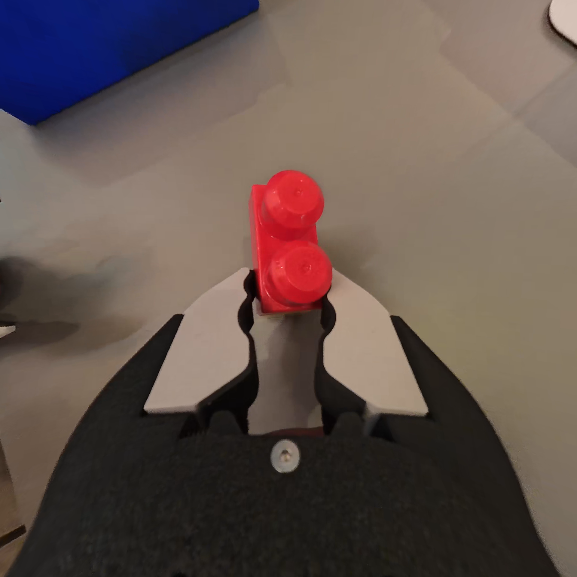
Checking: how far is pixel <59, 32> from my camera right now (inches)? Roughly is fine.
8 inches
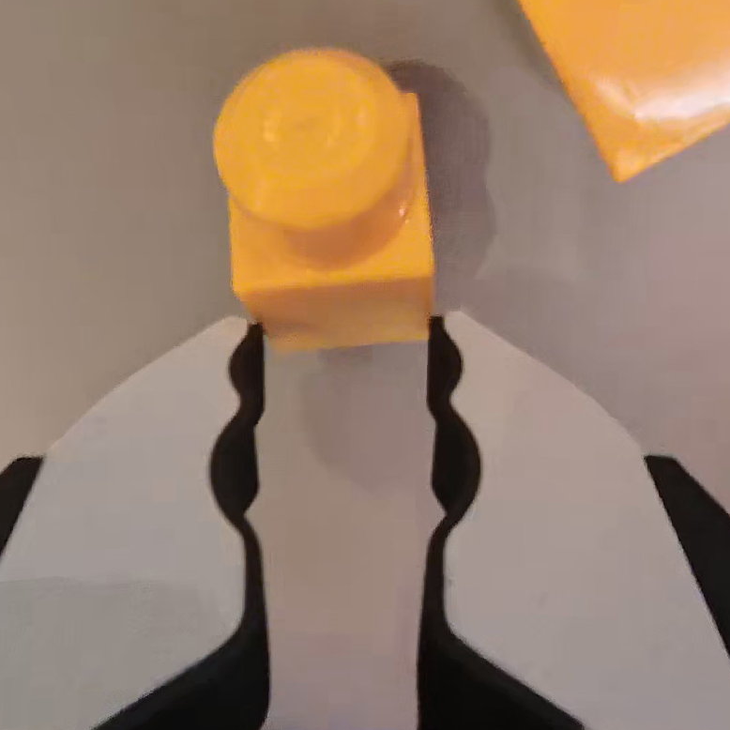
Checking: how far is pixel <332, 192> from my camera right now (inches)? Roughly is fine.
4 inches
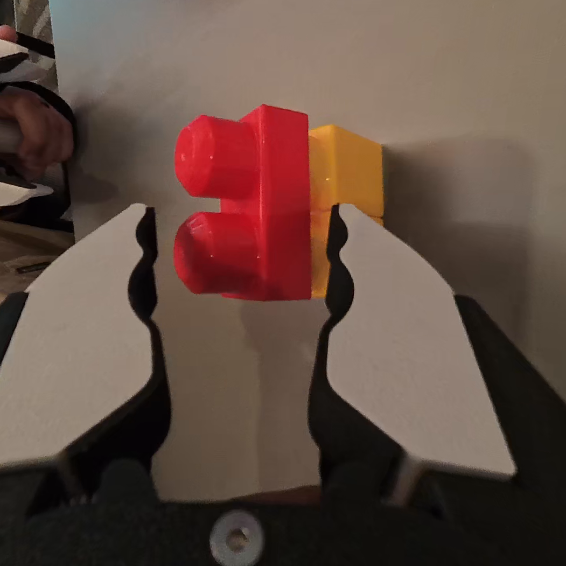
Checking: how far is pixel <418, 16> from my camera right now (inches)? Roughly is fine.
7 inches
